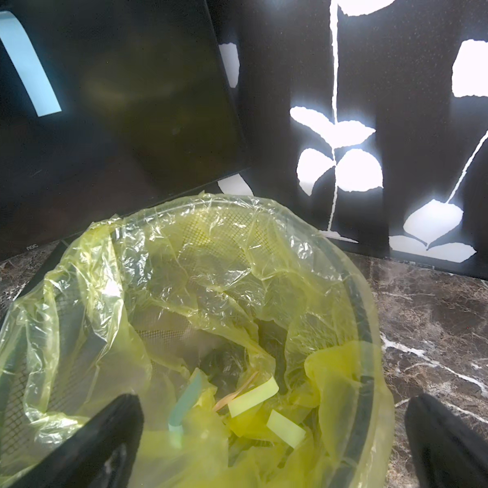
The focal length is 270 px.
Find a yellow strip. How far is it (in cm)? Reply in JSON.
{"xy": [267, 390], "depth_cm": 35.2}
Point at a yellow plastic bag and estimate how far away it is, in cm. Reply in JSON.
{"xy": [205, 283], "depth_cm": 30.7}
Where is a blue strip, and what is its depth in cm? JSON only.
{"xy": [18, 44], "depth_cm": 22.0}
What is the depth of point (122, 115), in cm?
27.8
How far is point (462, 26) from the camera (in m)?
0.268
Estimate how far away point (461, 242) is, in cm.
46.9
